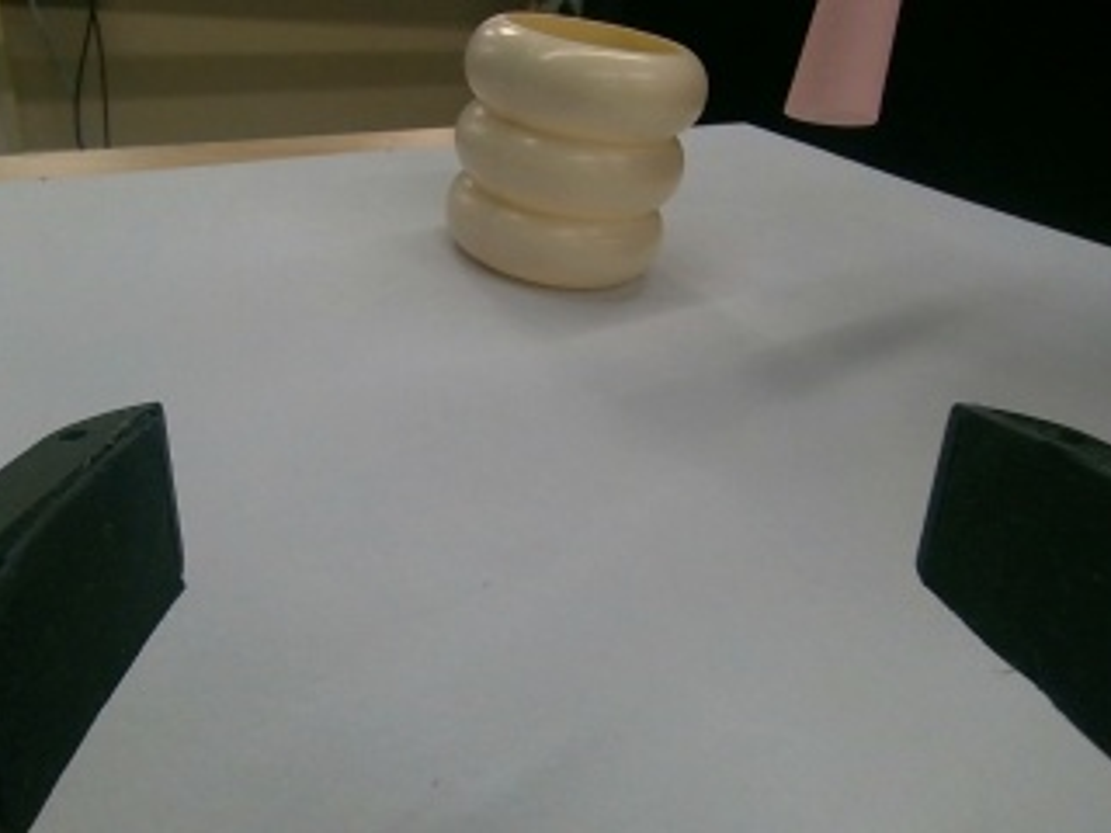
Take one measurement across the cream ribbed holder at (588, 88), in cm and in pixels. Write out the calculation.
Actual size ≈ 9.7 cm
Opposite edges: (457, 130), (679, 175)
Size in the image = √((679 - 457)² + (175 - 130)²) = 227 px
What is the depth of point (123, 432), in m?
0.078
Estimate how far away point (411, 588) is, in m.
0.186
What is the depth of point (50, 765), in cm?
6.5
